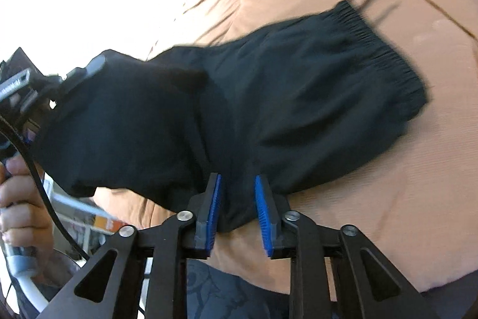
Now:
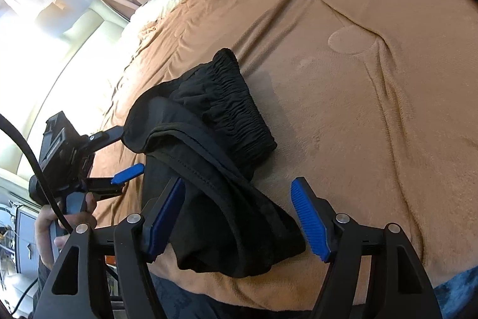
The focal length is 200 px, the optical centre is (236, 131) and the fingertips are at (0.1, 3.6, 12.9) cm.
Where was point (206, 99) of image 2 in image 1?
[344, 41]
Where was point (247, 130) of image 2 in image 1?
[410, 77]
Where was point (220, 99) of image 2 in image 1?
[360, 42]
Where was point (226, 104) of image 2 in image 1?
[371, 49]
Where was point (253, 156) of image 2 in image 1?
[416, 107]
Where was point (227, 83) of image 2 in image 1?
[361, 29]
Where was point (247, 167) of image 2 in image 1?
[398, 127]
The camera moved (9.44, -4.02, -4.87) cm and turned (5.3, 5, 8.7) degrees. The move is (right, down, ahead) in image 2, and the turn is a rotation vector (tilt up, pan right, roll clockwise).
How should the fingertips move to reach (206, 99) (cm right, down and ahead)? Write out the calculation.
In image 1: (344, 41)
Lens distortion: too large to triangulate
Depth ~ 20.2 cm
Right of the camera = (x - centre x) * depth / focal length = (206 - 236) * 20.2 / 200 = -3.0 cm
Down from the camera = (y - centre y) * depth / focal length = (99 - 131) * 20.2 / 200 = -3.2 cm
Offset = (right, down, depth) - fingertips = (-3.0, -3.2, 20.2) - (0.1, 3.6, 12.9) = (-3.1, -6.8, 7.3) cm
If I closed now, would that point be between the fingertips? no
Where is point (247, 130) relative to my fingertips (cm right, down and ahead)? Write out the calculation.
In image 1: (410, 77)
Lens distortion: too large to triangulate
Depth ~ 17.5 cm
Right of the camera = (x - centre x) * depth / focal length = (247 - 236) * 17.5 / 200 = 1.0 cm
Down from the camera = (y - centre y) * depth / focal length = (130 - 131) * 17.5 / 200 = -0.1 cm
Offset = (right, down, depth) - fingertips = (1.0, -0.1, 17.5) - (0.1, 3.6, 12.9) = (0.9, -3.7, 4.6) cm
If I closed now, would that point be between the fingertips? no
